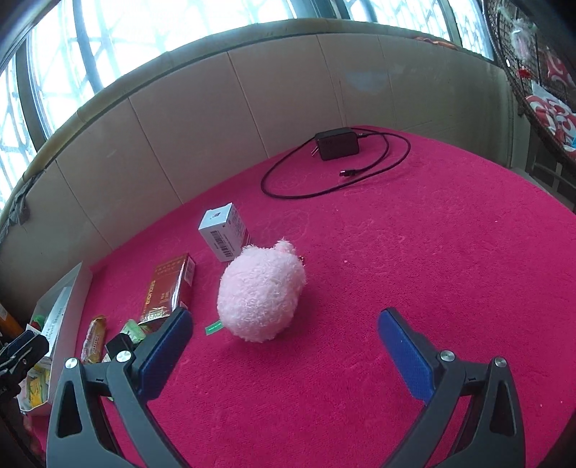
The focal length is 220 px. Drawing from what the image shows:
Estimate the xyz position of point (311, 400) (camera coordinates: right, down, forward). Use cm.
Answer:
(1.7, 9.8, 11.4)

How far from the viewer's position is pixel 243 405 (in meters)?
0.121

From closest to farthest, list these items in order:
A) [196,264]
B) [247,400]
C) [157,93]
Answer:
[247,400] < [196,264] < [157,93]

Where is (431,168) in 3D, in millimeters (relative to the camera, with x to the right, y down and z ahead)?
(204, -106, 247)

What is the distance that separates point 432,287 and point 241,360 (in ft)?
0.513

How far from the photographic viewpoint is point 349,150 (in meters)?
0.332

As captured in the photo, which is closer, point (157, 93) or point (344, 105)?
point (157, 93)

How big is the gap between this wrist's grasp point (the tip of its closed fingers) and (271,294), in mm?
14

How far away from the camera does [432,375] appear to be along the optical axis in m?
0.053

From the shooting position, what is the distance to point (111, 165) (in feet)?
0.995

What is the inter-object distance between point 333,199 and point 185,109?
31.0cm

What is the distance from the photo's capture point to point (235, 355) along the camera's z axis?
15.3 centimetres

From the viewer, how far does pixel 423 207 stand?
0.666ft

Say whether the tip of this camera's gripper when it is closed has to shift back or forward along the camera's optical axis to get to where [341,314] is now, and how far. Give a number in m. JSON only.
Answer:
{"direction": "forward", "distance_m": 0.025}

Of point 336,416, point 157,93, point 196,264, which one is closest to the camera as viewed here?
point 336,416

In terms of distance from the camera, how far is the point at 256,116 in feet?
1.241

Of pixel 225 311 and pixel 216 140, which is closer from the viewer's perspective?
pixel 225 311

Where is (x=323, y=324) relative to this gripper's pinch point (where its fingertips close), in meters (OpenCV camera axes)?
(0.027, 0.021, 0.024)

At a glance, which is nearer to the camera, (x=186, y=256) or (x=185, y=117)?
(x=186, y=256)

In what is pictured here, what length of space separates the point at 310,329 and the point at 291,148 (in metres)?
0.392

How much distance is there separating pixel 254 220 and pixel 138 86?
369 mm

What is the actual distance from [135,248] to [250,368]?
1.092ft

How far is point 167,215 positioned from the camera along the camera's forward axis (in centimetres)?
39.3

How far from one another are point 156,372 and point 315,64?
1.743 ft

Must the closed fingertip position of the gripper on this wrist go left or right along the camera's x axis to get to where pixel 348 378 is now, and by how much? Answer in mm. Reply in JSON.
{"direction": "right", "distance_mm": 39}

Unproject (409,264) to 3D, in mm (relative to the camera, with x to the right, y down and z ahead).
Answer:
(103, 16, 164)

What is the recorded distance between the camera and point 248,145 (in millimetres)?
405
